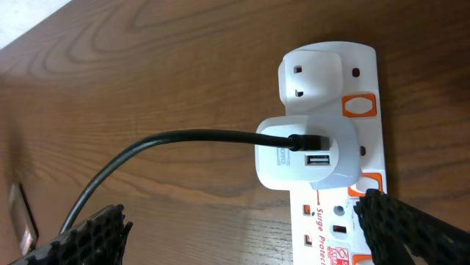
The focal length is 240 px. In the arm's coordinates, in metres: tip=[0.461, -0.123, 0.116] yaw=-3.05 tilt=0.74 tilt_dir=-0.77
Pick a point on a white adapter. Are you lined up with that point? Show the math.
White adapter: at (328, 81)
Spot straight below the gripper: (301, 190)
Error right in the image ≈ 0.023 m
Error up in the image ≈ 0.079 m
Image right, in the arm's axes = (cos(yaw), sin(yaw)) = (cos(-3.05), sin(-3.05)) = (-0.996, -0.091)
Image up, in the arm's axes = (-sin(yaw), cos(yaw)) = (0.091, -0.996)
Move = error right × image right + error up × image up = 0.023 × (-0.996, -0.091) + 0.079 × (0.091, -0.996) = (-0.016, -0.081) m
Goal = tip + move = (0.461, -0.123) + (-0.016, -0.081) = (0.445, -0.204) m
Length of the move = √((-0.016)² + (-0.081)²) = 0.083 m
Lined up (within 0.02 m)? 0.083 ≥ 0.02, so no
